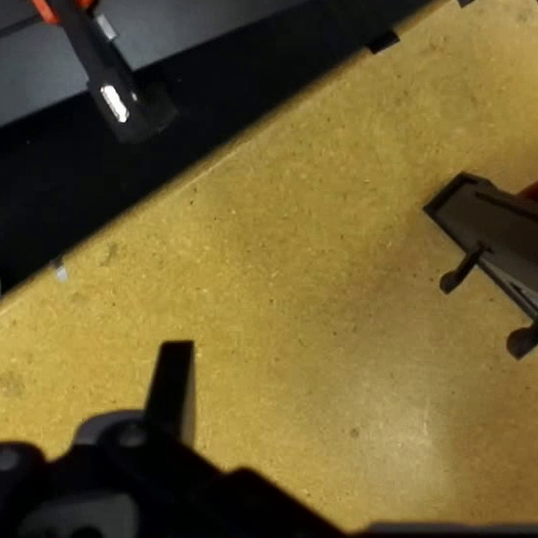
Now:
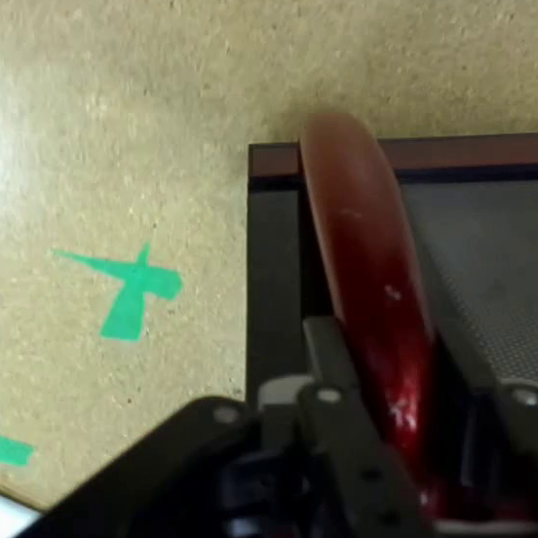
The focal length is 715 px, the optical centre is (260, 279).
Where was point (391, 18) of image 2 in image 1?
[411, 345]
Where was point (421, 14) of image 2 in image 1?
[431, 348]
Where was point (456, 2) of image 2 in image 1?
[455, 346]
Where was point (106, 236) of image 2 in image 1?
hidden
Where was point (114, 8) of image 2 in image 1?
[228, 295]
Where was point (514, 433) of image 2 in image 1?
on the gripper
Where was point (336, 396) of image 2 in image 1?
on the gripper
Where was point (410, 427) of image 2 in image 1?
moved
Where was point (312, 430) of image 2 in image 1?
on the gripper
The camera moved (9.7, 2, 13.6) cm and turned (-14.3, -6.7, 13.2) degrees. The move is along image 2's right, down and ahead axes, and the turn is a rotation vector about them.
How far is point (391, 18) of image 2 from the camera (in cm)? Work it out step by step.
In image 1: (411, 345)
Lens distortion: small
With the camera's turn undone = (411, 345) rotated by (14.3, 6.7, -13.2) degrees = (494, 118)
Disparity in x = 494 - 391 = 103 px
Pixels from centre = 494 - 260 = 234 px
Depth = (focal length × move right - pixels from centre × move ahead) / disparity = (715 × 9.7 - 234 × 13.6) / 103 = (6935.5 - 3182.4) / 103 = 3753.1 / 103 = 36.4 cm
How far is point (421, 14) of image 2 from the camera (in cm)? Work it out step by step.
In image 1: (431, 348)
Lens distortion: small
With the camera's turn undone = (431, 348) rotated by (14.3, 6.7, -13.2) degrees = (516, 116)
Disparity in y = 116 - 14 = 102 px
Pixels from centre = 116 - 279 = -163 px
Depth = (focal length × move down - pixels from centre × move ahead) / disparity = (715 × 2 - (-163) × 13.6) / 102 = (1430 - (-2216.8)) / 102 = 3646.8 / 102 = 35.8 cm
